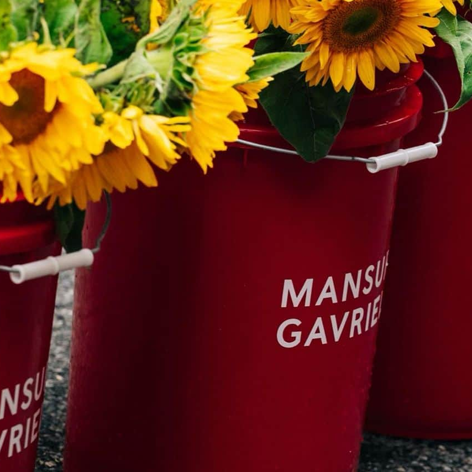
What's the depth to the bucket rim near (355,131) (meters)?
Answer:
around 1.713 m
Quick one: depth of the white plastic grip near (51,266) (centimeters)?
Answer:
around 148.5 cm
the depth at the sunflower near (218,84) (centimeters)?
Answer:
around 135.8 cm
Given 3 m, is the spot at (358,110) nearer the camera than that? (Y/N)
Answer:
Y
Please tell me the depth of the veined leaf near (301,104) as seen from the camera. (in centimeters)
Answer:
around 166.6 cm
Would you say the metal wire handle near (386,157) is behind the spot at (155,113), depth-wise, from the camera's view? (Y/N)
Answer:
Y
